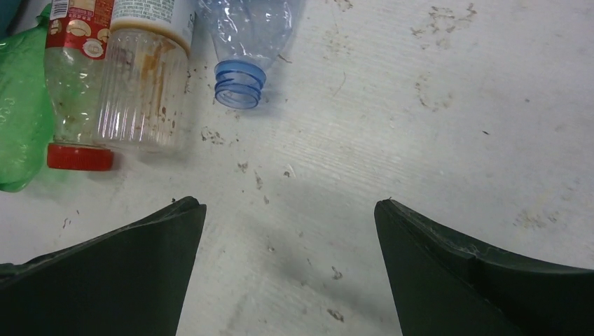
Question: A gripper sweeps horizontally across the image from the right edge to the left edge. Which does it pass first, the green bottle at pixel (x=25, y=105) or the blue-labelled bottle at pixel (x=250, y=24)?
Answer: The blue-labelled bottle.

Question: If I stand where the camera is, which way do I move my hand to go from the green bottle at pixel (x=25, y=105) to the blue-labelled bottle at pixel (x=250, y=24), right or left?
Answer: Right.

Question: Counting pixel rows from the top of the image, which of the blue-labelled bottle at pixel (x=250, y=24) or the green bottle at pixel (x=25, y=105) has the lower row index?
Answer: The blue-labelled bottle.

